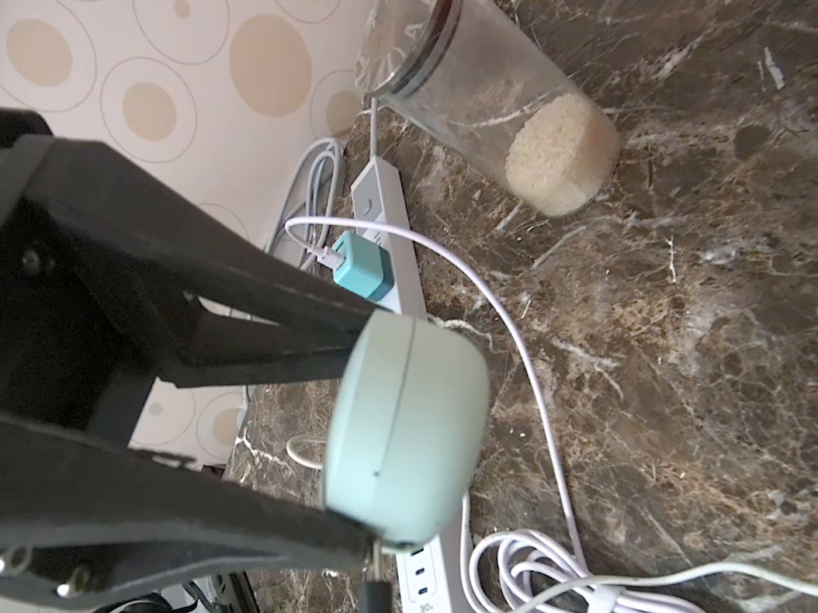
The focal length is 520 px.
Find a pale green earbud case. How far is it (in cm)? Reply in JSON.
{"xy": [406, 431], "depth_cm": 8.9}
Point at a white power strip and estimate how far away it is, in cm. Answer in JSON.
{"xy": [389, 214], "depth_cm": 47.8}
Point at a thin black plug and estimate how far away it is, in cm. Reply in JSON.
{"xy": [373, 602], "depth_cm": 9.4}
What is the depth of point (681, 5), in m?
0.31
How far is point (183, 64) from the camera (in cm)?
61.0
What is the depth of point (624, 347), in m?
0.29
